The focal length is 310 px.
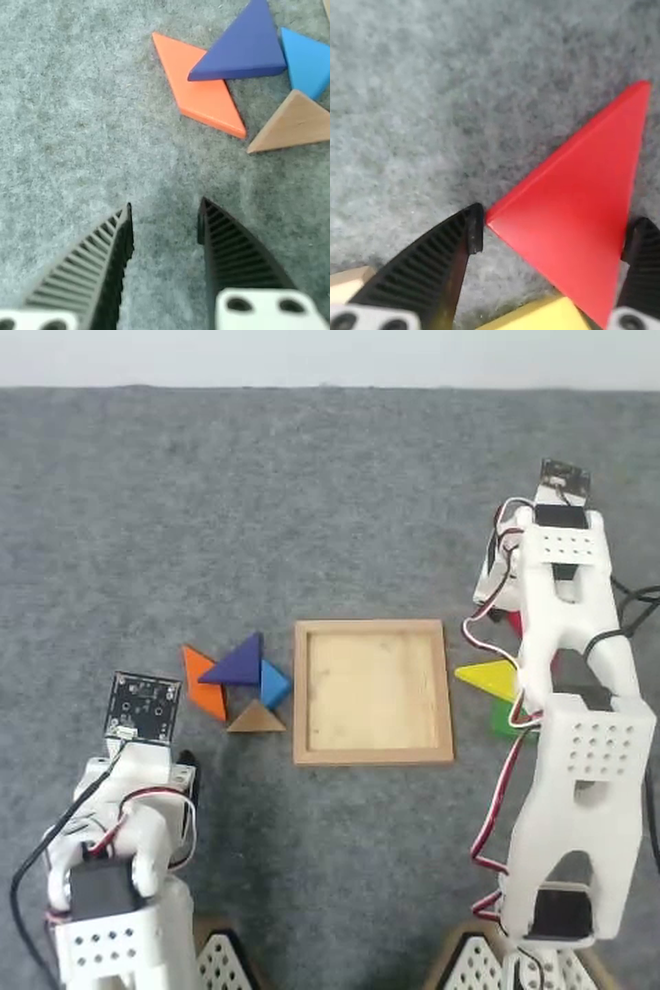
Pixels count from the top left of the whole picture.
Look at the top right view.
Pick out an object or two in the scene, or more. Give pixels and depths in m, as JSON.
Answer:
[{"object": "red triangle", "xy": [579, 213], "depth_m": 0.108}]

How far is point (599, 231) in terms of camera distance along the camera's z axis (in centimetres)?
10.9

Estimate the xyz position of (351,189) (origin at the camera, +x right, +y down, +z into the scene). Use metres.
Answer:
(-0.056, 0.009, 0.121)

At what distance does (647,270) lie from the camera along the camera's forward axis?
9.0 cm

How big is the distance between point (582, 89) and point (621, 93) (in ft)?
0.04

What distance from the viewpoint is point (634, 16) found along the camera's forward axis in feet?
0.29

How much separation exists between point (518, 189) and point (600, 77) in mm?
46

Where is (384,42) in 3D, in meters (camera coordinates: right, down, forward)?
(-0.035, -0.039, 0.099)

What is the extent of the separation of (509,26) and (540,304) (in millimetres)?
104

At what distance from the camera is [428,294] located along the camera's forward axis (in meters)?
0.08

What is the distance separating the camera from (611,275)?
4.51 inches

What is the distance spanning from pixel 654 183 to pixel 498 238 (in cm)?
6.0

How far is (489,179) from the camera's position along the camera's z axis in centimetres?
11.3

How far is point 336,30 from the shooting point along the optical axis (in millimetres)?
100

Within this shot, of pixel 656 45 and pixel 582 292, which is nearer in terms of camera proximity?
pixel 656 45

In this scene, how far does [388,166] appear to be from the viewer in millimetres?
116
